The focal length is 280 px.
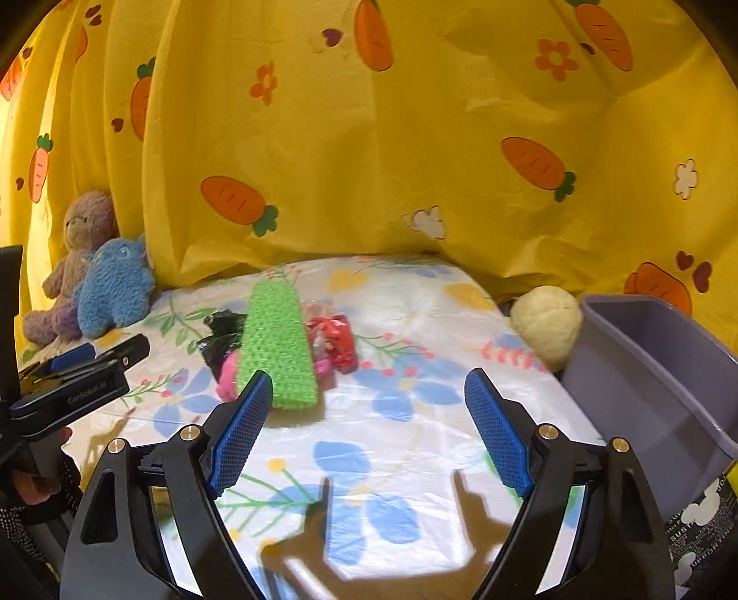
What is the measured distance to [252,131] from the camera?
406 mm

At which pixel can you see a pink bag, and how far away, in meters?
(228, 381), 0.220 meters

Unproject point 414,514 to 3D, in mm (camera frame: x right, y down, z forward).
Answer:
(31, 138, 146)

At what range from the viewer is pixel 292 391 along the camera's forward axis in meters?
0.207

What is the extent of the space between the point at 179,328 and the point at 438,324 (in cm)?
37.4

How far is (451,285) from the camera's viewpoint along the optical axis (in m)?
0.398

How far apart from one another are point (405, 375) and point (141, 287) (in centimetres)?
48.8

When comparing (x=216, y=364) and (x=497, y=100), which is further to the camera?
(x=497, y=100)

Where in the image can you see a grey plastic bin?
(645, 378)

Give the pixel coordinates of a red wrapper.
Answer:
(334,339)

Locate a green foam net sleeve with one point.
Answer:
(279, 341)

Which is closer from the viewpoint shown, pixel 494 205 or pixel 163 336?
pixel 163 336

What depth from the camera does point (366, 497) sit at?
0.162m

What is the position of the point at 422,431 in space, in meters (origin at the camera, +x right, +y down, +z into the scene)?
(0.044, 0.103, 0.209)

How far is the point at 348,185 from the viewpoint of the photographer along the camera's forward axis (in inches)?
15.74

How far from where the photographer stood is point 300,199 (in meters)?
0.446

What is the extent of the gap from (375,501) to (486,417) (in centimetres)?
12.1

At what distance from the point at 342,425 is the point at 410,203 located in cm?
31.5

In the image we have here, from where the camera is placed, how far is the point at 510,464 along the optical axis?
67mm

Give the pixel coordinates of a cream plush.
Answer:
[549, 323]

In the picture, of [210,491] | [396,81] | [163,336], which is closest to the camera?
[210,491]

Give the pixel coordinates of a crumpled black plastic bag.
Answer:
(221, 334)

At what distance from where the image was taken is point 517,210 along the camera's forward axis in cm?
45.6
